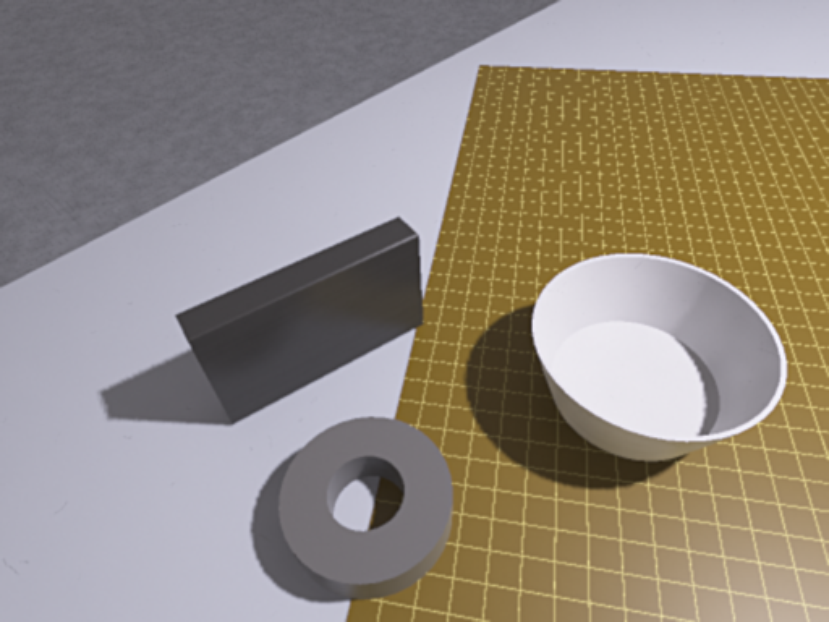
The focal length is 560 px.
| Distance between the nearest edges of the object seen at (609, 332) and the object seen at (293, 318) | 0.060 meters |
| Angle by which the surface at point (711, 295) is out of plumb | 17 deg |
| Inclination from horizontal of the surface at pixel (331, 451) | 0 deg |
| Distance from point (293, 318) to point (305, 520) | 0.086 meters |
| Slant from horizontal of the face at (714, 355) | 71 deg |
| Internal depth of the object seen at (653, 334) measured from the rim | 0.036 meters |
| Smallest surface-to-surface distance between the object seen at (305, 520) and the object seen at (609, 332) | 0.057 meters |
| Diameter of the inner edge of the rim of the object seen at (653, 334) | 0.102 meters |
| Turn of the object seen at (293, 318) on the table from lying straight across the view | 33 deg |
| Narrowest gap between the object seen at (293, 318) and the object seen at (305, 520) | 0.040 meters |
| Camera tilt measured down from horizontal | 48 deg |
